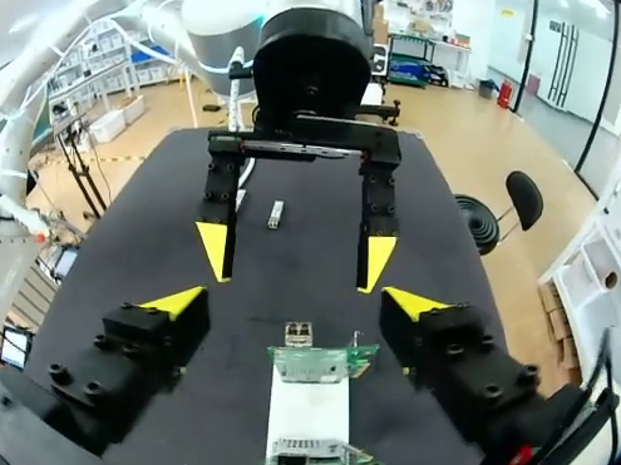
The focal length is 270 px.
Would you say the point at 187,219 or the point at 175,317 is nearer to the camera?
the point at 175,317

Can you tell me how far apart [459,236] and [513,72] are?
4626 millimetres

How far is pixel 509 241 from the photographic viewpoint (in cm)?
131.9

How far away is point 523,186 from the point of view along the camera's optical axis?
78.2cm

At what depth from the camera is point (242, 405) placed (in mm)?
230

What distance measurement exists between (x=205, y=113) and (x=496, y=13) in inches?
191.66

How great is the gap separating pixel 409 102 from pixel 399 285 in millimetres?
3039

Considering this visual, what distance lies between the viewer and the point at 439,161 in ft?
6.141

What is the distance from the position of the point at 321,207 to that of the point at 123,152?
250.9cm

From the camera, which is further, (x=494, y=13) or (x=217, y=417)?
(x=494, y=13)

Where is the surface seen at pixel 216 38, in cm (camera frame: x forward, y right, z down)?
(22.0, -10.5, -21.2)

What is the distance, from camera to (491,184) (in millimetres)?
1679

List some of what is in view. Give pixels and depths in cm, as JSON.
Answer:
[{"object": "holder", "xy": [306, 414], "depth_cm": 22.2}]

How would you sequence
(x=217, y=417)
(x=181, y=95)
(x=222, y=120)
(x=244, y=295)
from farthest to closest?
1. (x=181, y=95)
2. (x=222, y=120)
3. (x=244, y=295)
4. (x=217, y=417)

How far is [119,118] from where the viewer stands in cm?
226.2

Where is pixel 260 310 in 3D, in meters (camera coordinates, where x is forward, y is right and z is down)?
(0.311, -0.060, 0.096)

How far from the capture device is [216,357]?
10.47 inches

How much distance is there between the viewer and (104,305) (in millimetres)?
290
